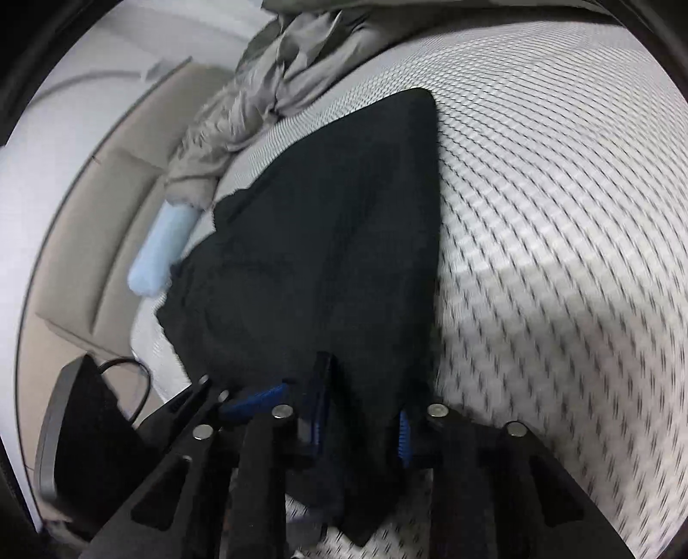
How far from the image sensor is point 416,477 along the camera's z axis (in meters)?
0.092

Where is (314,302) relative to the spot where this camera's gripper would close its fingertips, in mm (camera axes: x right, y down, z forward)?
(-24, -31, 24)

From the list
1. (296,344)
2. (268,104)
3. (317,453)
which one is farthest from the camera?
(268,104)

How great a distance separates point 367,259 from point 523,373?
0.097 metres

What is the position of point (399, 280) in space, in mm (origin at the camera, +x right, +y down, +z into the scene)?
(22, -7, 126)

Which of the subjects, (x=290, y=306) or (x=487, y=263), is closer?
(x=487, y=263)

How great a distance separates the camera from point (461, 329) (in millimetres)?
110

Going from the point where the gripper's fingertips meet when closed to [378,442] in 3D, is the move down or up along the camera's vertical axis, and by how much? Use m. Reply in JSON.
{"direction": "down", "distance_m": 0.030}

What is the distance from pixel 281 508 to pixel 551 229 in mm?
140

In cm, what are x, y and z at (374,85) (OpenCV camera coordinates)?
(3.1, -30.0, 29.2)

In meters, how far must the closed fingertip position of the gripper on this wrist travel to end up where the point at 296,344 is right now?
0.041

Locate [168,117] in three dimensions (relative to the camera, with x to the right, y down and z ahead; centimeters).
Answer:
(-112.8, -107.9, 103.5)

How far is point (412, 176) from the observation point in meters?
0.145

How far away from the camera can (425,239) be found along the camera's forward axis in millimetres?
129

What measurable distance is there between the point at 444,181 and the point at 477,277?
0.071 m

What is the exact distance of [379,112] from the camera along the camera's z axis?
18.7cm

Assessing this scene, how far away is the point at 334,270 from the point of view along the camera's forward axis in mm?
152

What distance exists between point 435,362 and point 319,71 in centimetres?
53.8

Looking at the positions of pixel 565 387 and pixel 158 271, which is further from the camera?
pixel 158 271

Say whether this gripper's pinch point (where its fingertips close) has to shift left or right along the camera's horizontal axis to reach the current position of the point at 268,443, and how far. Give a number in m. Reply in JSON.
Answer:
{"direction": "left", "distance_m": 0.024}

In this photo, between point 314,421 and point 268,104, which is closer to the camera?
point 314,421

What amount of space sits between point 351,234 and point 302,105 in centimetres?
46.4

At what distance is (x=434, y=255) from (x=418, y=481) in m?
0.108

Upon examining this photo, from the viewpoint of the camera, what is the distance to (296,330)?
156 mm

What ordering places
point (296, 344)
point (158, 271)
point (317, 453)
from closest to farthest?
point (317, 453) < point (296, 344) < point (158, 271)

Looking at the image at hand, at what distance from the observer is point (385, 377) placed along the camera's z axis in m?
0.111

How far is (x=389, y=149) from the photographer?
16.4cm
